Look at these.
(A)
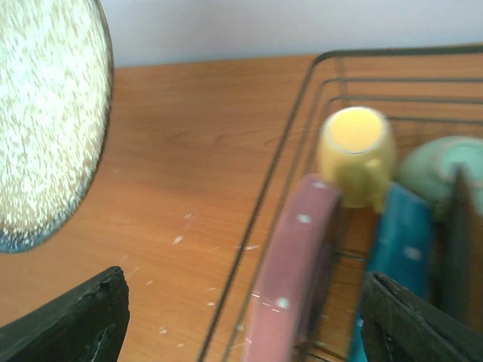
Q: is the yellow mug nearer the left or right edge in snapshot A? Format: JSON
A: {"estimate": "right"}
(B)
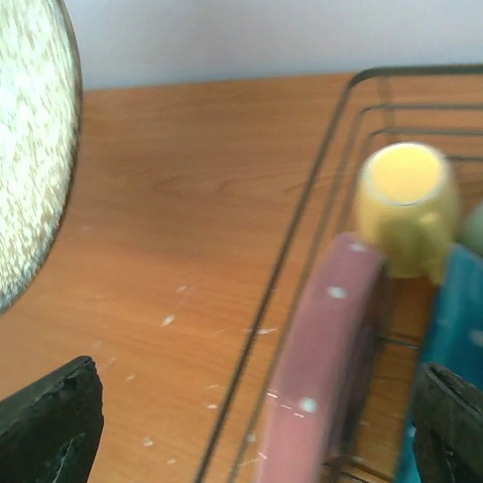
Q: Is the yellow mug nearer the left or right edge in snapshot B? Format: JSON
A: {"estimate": "right"}
